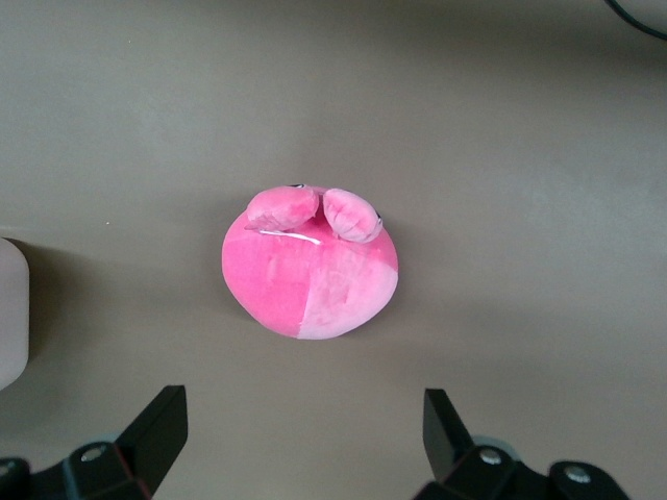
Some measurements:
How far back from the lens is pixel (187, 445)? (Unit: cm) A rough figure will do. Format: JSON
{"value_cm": 53}

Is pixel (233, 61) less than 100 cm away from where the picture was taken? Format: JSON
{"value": true}

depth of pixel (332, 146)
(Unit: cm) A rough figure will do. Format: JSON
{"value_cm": 48}

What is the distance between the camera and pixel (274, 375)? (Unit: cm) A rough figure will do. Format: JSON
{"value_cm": 52}

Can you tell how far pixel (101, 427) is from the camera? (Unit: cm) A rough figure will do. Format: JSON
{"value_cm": 53}

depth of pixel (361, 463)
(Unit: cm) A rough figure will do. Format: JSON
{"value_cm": 53}

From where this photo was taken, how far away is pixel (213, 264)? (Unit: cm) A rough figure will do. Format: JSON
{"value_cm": 50}

